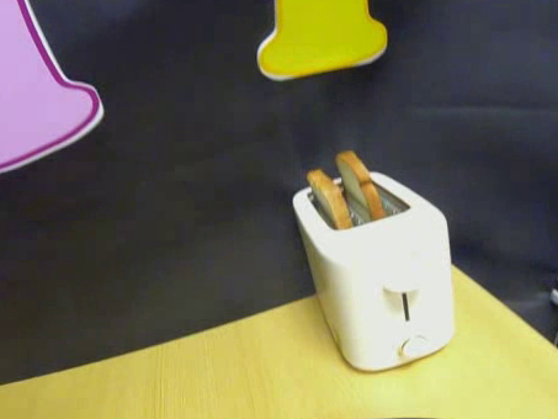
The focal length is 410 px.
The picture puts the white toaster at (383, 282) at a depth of 32.7 cm.
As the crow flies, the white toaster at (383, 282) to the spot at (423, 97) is 27.7 cm.
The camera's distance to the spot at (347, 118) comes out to 46.1 cm.
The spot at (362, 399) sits 34.0 cm from the camera.
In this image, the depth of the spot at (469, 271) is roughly 54.4 cm.
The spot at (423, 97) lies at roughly 45.4 cm from the camera.
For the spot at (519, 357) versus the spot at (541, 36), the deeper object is the spot at (541, 36).
